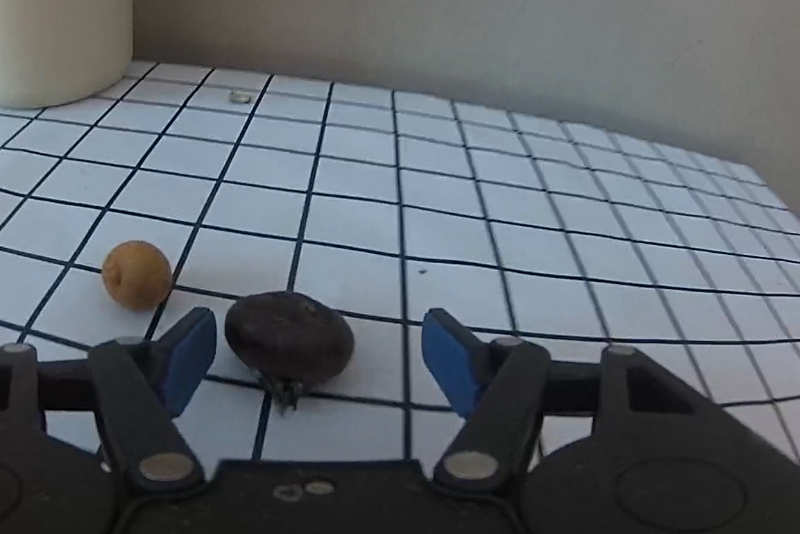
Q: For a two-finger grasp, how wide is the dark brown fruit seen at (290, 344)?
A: 38 mm.
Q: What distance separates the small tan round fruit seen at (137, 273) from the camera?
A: 177 mm.
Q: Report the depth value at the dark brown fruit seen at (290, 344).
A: 158 mm.
